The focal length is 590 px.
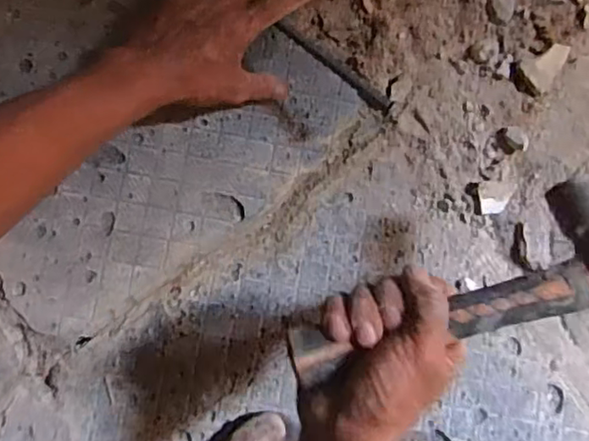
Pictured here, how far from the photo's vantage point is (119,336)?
0.53 metres

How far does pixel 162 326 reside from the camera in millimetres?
541

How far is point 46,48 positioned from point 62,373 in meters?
0.29

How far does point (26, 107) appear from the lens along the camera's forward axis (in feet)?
1.09

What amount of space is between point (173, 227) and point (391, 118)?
22.7 cm

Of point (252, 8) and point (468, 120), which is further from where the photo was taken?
point (468, 120)

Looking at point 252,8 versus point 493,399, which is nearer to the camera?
point 252,8

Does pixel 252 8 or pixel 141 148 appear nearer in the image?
pixel 252 8

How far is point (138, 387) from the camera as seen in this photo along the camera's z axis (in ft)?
1.77

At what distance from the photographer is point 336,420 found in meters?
0.40

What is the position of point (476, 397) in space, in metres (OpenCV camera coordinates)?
(0.161, 0.153, 0.599)

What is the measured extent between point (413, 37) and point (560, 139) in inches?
6.86

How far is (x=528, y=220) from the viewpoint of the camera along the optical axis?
600 mm

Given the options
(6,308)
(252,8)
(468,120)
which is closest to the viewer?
(252,8)

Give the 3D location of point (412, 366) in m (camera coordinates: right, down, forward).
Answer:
(0.067, 0.082, 0.384)

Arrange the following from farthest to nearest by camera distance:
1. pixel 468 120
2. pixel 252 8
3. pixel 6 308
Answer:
pixel 468 120 > pixel 6 308 > pixel 252 8

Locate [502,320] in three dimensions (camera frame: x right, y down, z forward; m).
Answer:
(0.134, 0.061, 0.426)

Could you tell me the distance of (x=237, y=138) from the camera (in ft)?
1.77

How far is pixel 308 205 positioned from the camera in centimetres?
56.0

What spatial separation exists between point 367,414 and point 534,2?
426 millimetres

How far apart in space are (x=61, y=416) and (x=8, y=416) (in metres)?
0.04

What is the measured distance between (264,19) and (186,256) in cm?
22.2

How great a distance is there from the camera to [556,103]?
592mm
